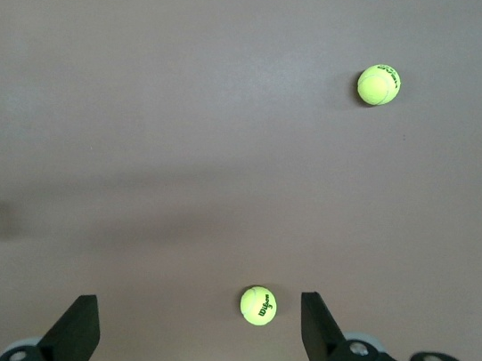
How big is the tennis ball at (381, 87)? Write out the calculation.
Real span ~ 6.4 cm
Edges: (365, 71), (392, 98)
Span in the image = sqrt((392 - 365)**2 + (98 - 71)**2) = 38 px
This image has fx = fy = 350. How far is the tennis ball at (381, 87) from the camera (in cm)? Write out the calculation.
Distance = focal length * real span / span in the image = 350 * 6.4 / 38 = 58.9 cm
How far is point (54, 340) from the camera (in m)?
0.12
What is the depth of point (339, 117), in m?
0.63
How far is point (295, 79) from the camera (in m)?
0.62
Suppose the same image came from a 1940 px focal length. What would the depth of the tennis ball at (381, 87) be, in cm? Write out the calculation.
Distance = focal length * real span / span in the image = 1940 * 6.4 / 38 = 326.7 cm
